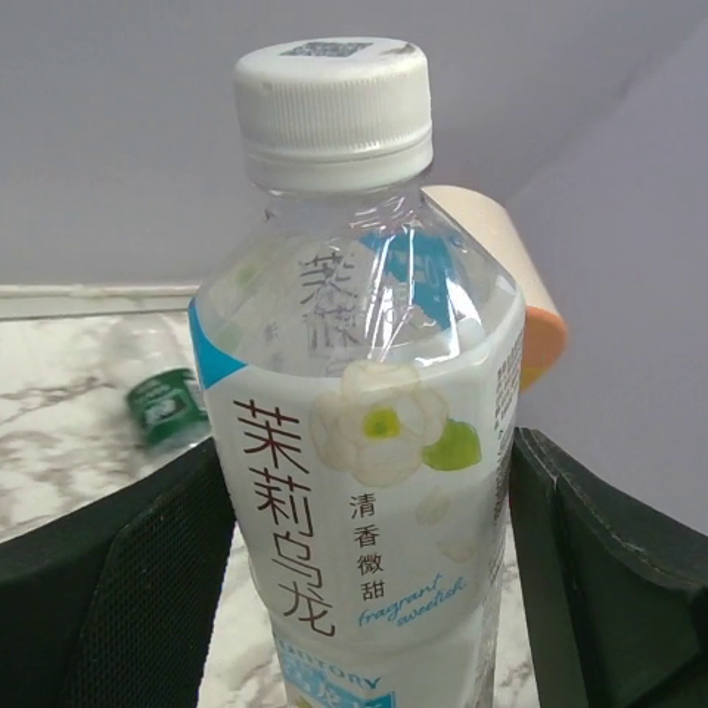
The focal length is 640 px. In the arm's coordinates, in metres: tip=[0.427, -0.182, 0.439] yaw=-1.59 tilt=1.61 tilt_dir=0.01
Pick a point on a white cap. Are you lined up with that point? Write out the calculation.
White cap: at (332, 95)
Going straight down, the gripper lands: below the picture
Error right in the picture ≈ -0.050 m
Error up in the picture ≈ 0.002 m
Picture right, in the arm's axes = (cos(yaw), sin(yaw)) = (cos(-1.59), sin(-1.59)) = (-0.019, -1.000)
Picture up, in the arm's axes = (-sin(yaw), cos(yaw)) = (1.000, -0.019)
Move = error right · picture right + error up · picture up = -0.050 · (-0.019, -1.000) + 0.002 · (1.000, -0.019) = (0.003, 0.050) m
New position = tip + move = (0.427, -0.182) + (0.003, 0.050) = (0.430, -0.132) m
Distance to move = √(0.003² + 0.050²) = 0.050 m
Lined up (within 0.02 m)? 0.050 ≥ 0.02, so no
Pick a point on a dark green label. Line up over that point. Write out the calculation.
Dark green label: at (162, 406)
Going straight down, the gripper lands: below the picture
Error right in the picture ≈ 0.023 m
Error up in the picture ≈ 0.256 m
Picture right, in the arm's axes = (cos(yaw), sin(yaw)) = (cos(-1.59), sin(-1.59)) = (-0.019, -1.000)
Picture up, in the arm's axes = (-sin(yaw), cos(yaw)) = (1.000, -0.019)
Move = error right · picture right + error up · picture up = 0.023 · (-0.019, -1.000) + 0.256 · (1.000, -0.019) = (0.256, -0.028) m
New position = tip + move = (0.427, -0.182) + (0.256, -0.028) = (0.683, -0.210) m
Distance to move = √(0.256² + (-0.028)²) = 0.258 m
Lined up before the move (within 0.02 m)? 0.258 ≥ 0.02, so no
